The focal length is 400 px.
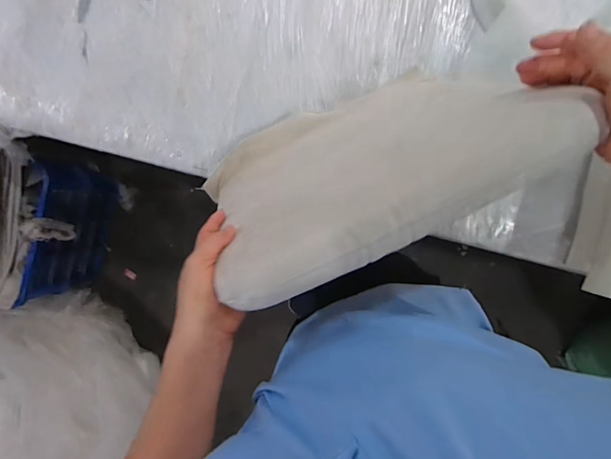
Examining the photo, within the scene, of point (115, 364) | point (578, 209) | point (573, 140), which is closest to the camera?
point (573, 140)

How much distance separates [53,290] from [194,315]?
3.444 ft

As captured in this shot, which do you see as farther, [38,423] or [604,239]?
[38,423]

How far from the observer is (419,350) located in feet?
1.15

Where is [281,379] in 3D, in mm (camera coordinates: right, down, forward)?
(-27, 163, 430)

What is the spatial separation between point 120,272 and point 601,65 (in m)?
1.48

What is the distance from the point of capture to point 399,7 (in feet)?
2.48

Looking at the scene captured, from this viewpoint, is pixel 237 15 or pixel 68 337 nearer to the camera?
pixel 237 15

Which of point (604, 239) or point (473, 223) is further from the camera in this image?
point (473, 223)

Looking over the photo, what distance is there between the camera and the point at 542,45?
0.41m

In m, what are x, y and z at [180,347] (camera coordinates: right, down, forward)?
(-0.132, 0.124, 0.410)

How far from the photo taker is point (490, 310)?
57.02 inches

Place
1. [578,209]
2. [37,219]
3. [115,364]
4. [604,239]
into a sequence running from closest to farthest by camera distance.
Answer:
1. [604,239]
2. [578,209]
3. [37,219]
4. [115,364]

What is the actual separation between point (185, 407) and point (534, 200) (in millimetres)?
680

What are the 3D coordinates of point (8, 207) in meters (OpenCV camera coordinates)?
(-0.816, -0.059, 1.046)

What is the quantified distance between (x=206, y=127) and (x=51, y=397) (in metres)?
0.95

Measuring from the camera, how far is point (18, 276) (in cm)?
110.7

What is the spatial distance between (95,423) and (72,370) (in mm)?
168

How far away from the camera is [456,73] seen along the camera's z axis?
742 millimetres

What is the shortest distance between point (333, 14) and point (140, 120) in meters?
0.43

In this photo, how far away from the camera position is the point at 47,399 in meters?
1.13

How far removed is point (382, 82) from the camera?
76.0cm

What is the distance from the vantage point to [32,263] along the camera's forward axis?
42.21 inches
